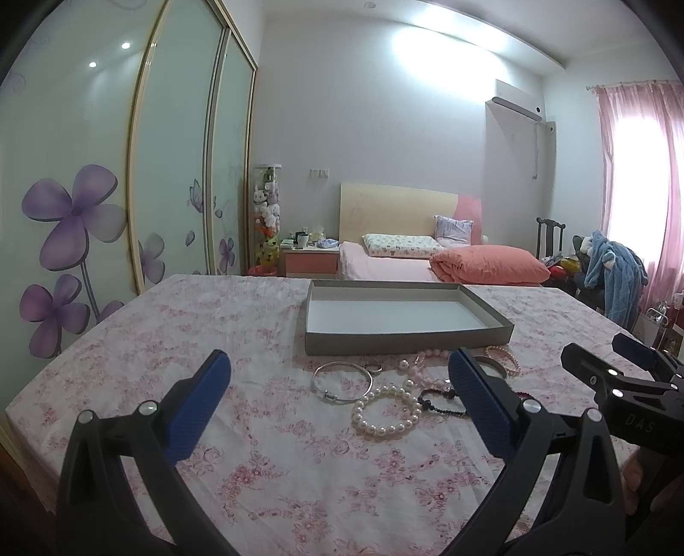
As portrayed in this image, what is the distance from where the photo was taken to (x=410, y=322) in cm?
43.2

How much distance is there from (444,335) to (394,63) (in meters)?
2.818

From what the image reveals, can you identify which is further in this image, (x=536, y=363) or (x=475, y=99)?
(x=475, y=99)

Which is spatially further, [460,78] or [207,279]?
[460,78]

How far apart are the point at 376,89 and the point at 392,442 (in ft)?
9.003

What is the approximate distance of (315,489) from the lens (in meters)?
0.154

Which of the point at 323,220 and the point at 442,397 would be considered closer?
the point at 442,397

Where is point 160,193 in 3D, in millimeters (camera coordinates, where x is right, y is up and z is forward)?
(-845, 400, 965)

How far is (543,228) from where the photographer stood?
2.213 metres

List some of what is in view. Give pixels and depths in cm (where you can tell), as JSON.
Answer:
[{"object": "white pearls", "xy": [387, 410], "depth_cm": 24.4}, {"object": "thin bangle", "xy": [340, 380]}]

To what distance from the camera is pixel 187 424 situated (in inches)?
2.51

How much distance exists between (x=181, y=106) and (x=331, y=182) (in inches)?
61.70

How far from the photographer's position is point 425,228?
2440 millimetres

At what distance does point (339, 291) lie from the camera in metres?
0.519

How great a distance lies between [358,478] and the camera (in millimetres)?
165

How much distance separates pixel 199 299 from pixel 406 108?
2567mm

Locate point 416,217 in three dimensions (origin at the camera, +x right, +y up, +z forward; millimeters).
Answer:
(725, 587, 2410)

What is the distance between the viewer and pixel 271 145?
2.183 meters
